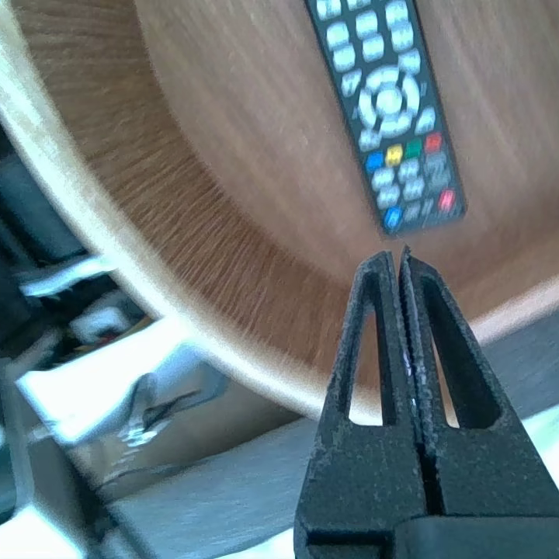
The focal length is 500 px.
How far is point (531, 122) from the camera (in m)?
0.265
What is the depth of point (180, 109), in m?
0.268
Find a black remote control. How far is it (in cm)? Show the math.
Position in the image: (370, 37)
Endpoints: (345, 119), (438, 94)
Size in the image = √((438 − 345)² + (119 − 94)²) = 96 px
Real size ≈ 4.9 cm
Depth = focal length × real size ÷ size in the image = 500 × 4.9 ÷ 96 = 25.5 cm
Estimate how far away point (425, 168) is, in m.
0.271
